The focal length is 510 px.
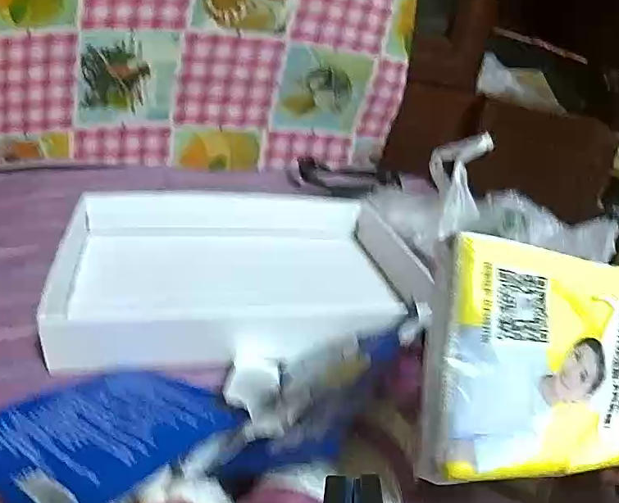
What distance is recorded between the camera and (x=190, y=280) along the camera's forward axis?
38.2cm

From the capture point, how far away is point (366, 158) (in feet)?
2.373

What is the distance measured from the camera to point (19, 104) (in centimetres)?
51.5

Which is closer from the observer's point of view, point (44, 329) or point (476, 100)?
point (44, 329)

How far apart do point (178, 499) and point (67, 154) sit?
52.6cm

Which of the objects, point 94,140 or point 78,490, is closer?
point 78,490

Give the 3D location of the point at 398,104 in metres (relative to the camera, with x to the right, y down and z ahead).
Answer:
(0.121, -0.211, 0.683)

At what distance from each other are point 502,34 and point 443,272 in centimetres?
83.1

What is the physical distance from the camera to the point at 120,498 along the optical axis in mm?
158

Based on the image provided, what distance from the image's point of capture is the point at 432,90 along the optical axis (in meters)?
0.698

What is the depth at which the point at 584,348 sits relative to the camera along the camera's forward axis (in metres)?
0.135

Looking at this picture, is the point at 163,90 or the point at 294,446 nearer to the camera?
the point at 294,446

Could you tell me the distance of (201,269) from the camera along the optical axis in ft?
1.310

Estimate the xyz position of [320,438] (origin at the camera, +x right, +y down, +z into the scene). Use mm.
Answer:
(4, 69, 178)

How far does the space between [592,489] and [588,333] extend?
0.581 ft

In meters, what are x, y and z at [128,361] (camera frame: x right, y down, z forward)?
(-0.108, 0.061, 0.278)

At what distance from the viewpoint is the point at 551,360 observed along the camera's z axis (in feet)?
0.427

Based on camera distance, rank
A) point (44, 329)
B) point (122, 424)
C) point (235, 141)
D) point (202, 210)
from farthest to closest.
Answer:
point (235, 141) > point (202, 210) > point (44, 329) > point (122, 424)

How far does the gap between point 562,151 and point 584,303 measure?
0.816 meters

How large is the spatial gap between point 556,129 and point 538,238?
504 millimetres

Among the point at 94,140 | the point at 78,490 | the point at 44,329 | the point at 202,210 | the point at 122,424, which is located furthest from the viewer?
the point at 94,140

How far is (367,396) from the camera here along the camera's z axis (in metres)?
0.210

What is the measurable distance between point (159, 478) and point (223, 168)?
523 mm
